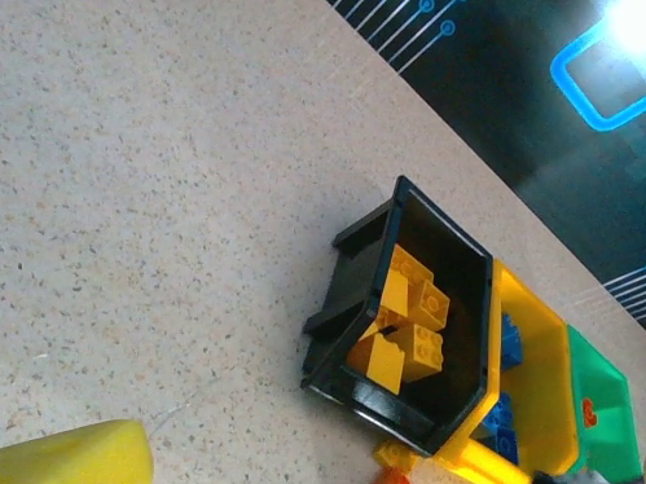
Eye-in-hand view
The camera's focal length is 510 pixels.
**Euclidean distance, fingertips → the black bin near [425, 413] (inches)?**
11.1 in

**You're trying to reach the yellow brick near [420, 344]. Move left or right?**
right

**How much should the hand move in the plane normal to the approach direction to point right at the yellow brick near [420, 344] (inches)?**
right 0.7 in / down 6.5 in

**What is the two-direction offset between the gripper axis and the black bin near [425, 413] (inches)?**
right 0.8 in / down 7.5 in

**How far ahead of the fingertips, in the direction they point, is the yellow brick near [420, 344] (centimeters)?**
25.7 cm

